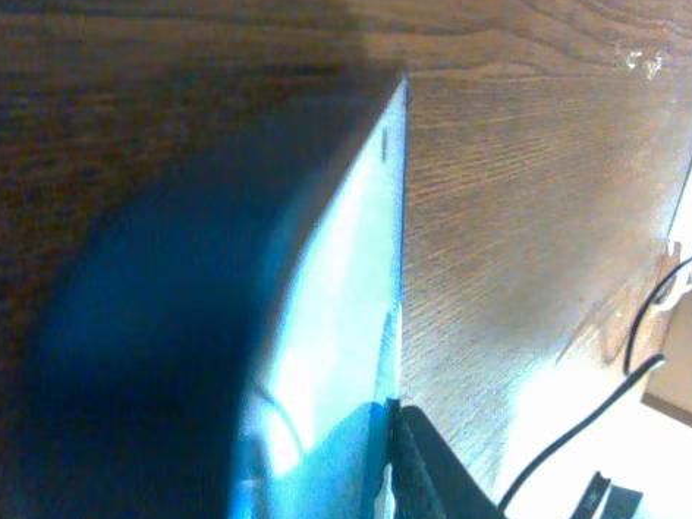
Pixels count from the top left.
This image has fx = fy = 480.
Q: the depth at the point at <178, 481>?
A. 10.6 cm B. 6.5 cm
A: B. 6.5 cm
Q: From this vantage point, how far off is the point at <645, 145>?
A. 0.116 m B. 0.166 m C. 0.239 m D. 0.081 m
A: C. 0.239 m
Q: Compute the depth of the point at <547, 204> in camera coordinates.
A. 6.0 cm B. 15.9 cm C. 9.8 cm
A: B. 15.9 cm
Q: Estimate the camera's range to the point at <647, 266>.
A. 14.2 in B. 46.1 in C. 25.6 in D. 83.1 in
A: A. 14.2 in
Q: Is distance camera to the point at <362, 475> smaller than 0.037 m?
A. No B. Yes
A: A. No
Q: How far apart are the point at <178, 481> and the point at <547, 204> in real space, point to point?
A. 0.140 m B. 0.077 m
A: A. 0.140 m
